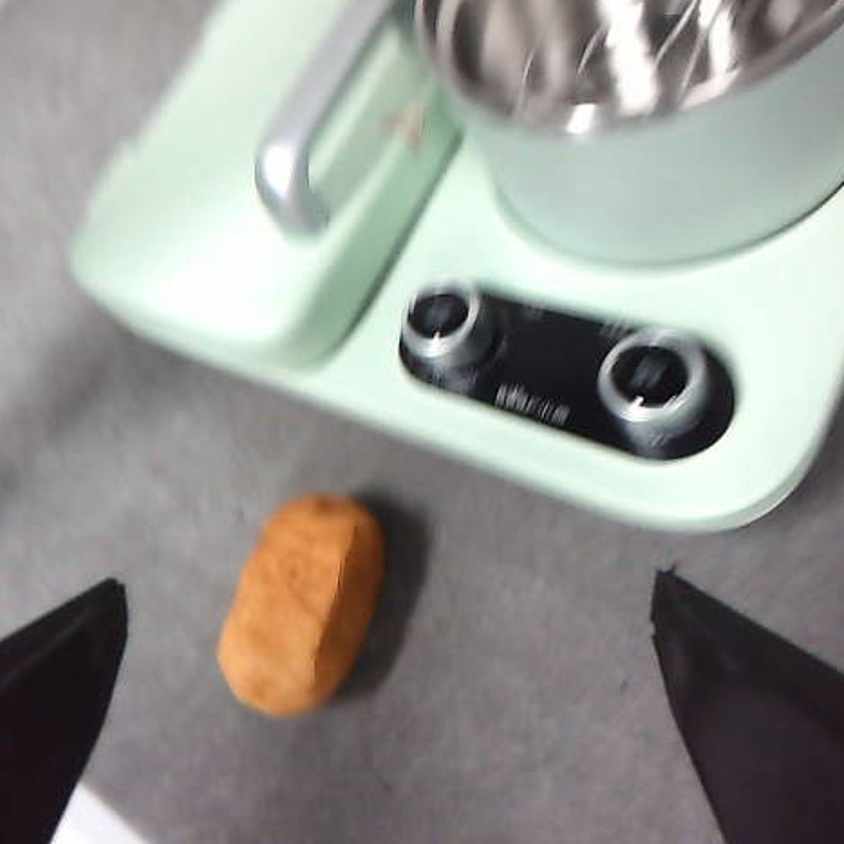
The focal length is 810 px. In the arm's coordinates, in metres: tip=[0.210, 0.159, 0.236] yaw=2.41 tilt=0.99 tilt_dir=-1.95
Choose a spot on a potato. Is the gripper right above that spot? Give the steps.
Potato: at (299, 617)
Going straight down, the gripper lands at: (664, 770)
Error right in the picture ≈ -0.120 m
Error up in the picture ≈ 0.054 m
Picture right, in the arm's axes = (cos(yaw), sin(yaw)) = (cos(2.41), sin(2.41)) = (-0.744, 0.668)
Picture up, in the arm's axes = (-sin(yaw), cos(yaw)) = (-0.668, -0.744)
Move = error right × picture right + error up × picture up = -0.120 × (-0.744, 0.668) + 0.054 × (-0.668, -0.744) = (0.053, -0.120) m
Target = tip + move = (0.210, 0.159) + (0.053, -0.120) = (0.263, 0.039) m
Length of the move = √(0.053² + (-0.120)²) = 0.131 m
Lined up (within 0.02 m)? 0.131 ≥ 0.02, so no
